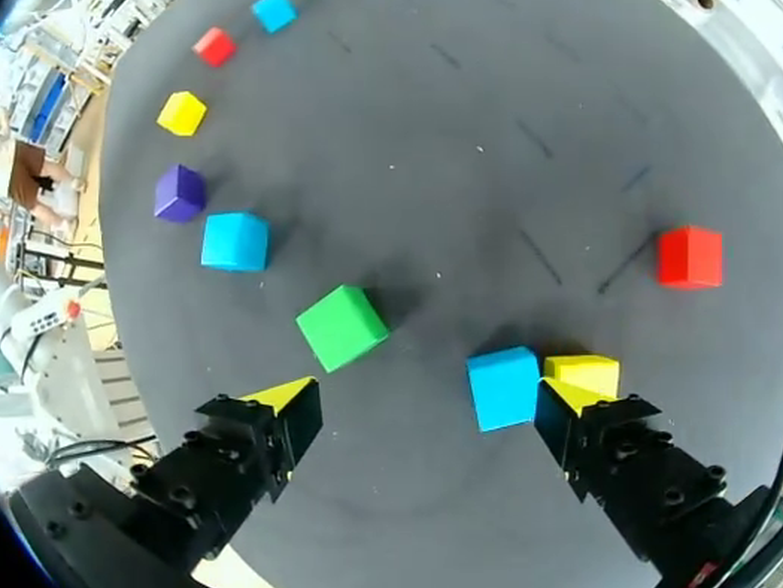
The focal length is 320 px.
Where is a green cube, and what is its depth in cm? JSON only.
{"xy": [342, 327], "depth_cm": 13.6}
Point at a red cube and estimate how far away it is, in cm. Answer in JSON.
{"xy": [689, 251], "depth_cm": 12.7}
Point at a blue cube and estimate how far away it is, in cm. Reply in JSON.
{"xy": [236, 236], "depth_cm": 14.6}
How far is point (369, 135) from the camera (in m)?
0.179
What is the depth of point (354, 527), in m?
0.151
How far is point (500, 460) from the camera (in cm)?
15.1
